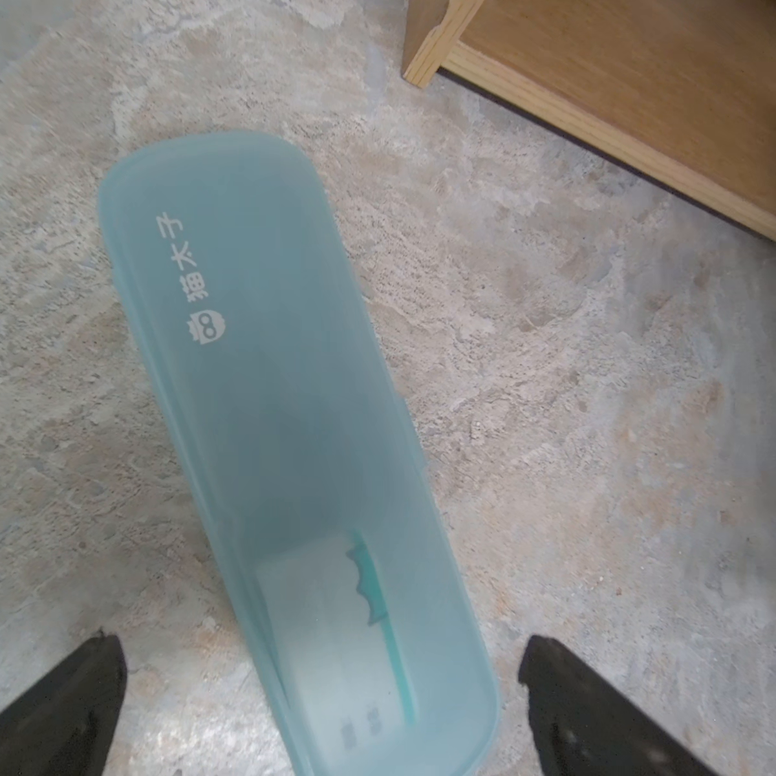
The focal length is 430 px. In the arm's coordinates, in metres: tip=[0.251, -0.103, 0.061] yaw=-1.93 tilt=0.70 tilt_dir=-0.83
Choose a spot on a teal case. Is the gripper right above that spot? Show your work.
Teal case: at (288, 421)
Spot straight below the gripper: (284, 603)
Gap right in the picture ≈ 0.002 m
Gap up in the picture ≈ 0.051 m
Picture right, in the arm's axes = (cos(yaw), sin(yaw)) = (cos(-1.93), sin(-1.93)) = (-0.352, -0.936)
Picture up, in the arm's axes = (-sin(yaw), cos(yaw)) = (0.936, -0.352)
Move = gap right × picture right + gap up × picture up = 0.002 × (-0.352, -0.936) + 0.051 × (0.936, -0.352) = (0.047, -0.020) m
Goal = tip + move = (0.251, -0.103) + (0.047, -0.020) = (0.298, -0.123) m
Distance to move = √(0.047² + (-0.020)²) = 0.051 m
Lined up (within 0.02 m)? 0.051 ≥ 0.02, so no
